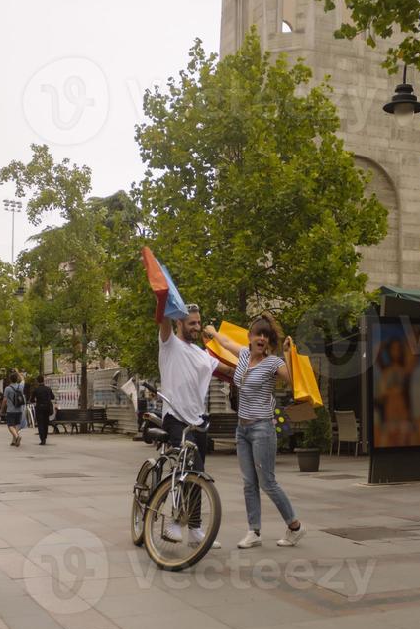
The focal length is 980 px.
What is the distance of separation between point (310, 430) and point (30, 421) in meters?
23.0

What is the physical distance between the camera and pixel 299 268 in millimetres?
20004

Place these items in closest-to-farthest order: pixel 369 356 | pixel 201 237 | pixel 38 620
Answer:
pixel 38 620, pixel 369 356, pixel 201 237

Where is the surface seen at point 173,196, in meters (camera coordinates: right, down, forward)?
(-0.78, -2.56, 21.52)

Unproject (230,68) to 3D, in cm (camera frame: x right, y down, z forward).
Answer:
(46, -551, 2222)

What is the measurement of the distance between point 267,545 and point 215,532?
1.41 metres

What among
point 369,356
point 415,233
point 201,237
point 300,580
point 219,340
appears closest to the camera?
point 300,580

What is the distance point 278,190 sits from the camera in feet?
65.7

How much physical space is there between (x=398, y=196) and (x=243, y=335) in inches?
934

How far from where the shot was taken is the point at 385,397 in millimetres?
13531

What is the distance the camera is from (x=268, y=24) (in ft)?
104

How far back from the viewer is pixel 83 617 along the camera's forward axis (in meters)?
5.59

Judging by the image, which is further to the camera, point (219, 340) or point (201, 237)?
point (201, 237)

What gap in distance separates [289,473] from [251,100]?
365 inches

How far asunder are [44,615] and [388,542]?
12.2 ft

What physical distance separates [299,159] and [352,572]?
14.6 m

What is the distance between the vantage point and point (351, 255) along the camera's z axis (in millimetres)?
20656

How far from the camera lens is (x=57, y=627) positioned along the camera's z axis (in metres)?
5.36

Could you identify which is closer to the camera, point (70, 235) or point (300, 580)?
point (300, 580)

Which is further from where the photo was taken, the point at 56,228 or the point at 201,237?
the point at 56,228

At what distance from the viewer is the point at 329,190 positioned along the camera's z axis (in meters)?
20.8

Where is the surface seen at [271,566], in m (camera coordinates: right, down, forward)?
(0.46, 1.86, 7.16)

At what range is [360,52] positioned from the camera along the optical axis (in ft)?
105
